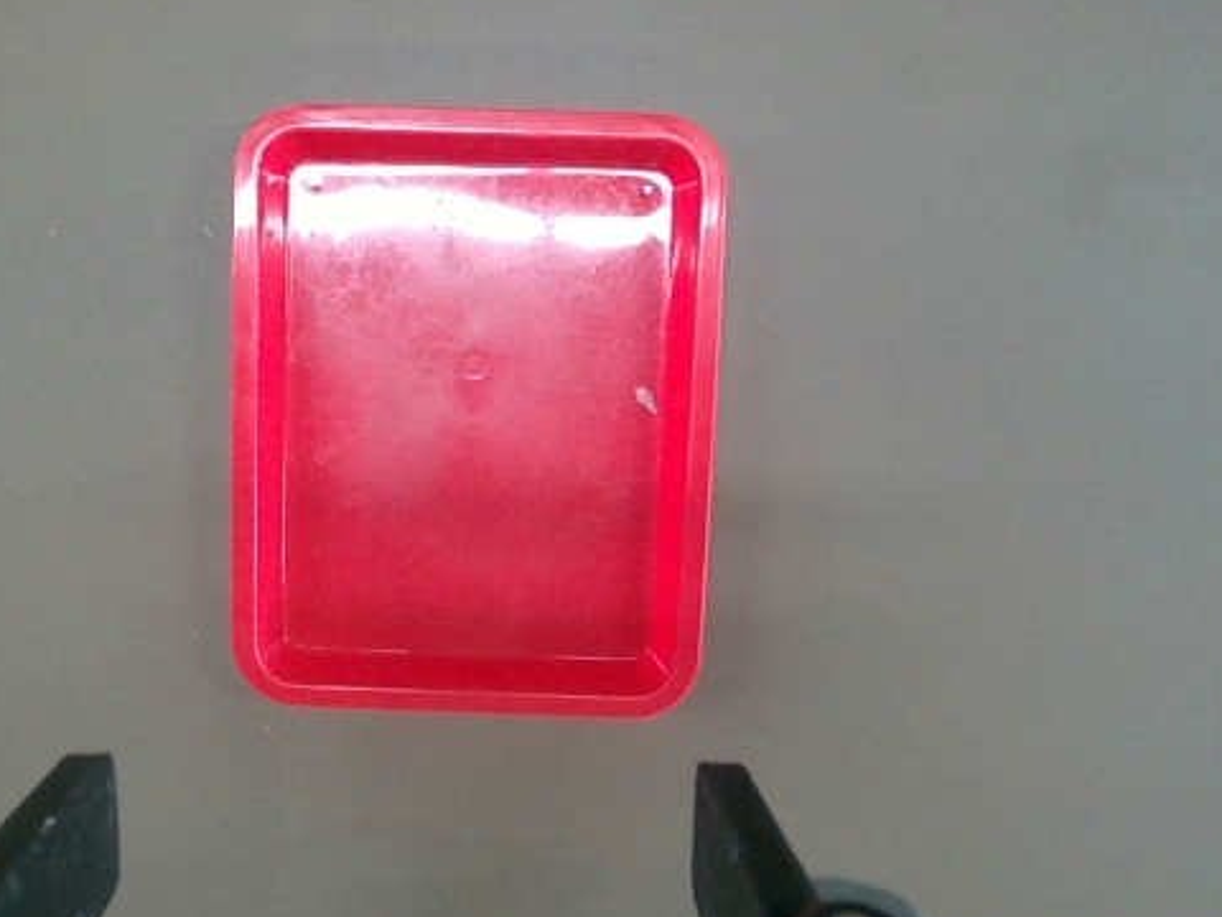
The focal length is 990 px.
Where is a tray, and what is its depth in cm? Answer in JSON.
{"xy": [482, 291], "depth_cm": 56.2}
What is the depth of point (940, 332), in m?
0.561
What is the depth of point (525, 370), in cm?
56.6
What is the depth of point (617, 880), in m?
0.599
